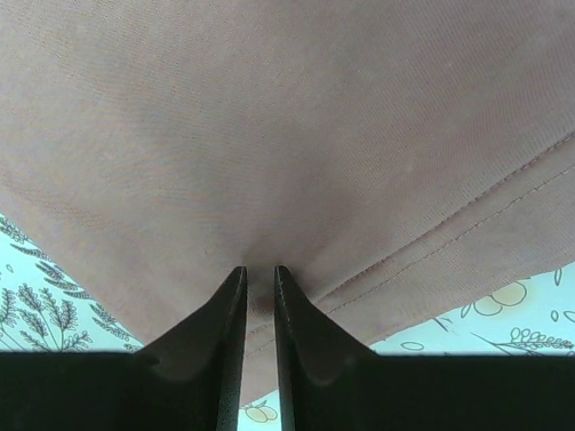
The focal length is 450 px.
Operator: Is the distance from the camera to point <293, 96> greater than the distance to point <431, 306>? Reply YES or NO.
Robot: NO
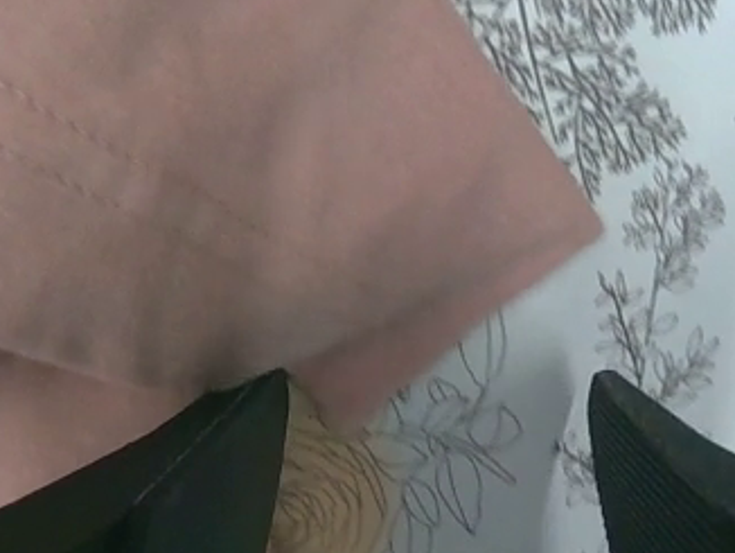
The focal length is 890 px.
Operator: Is the distance from the camera to point <724, 493> greater than the distance to point <553, 375>? Reply YES or NO.
Robot: NO
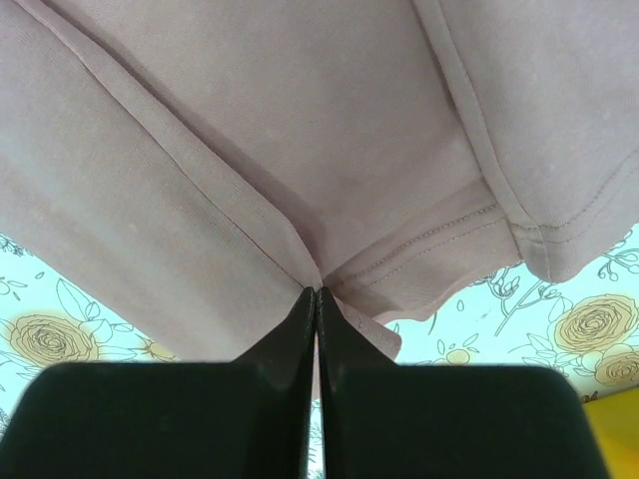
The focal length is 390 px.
Operator: Is the distance from the camera to point <387, 34> greater than the distance to point <227, 230>? Reply YES or NO.
Robot: NO
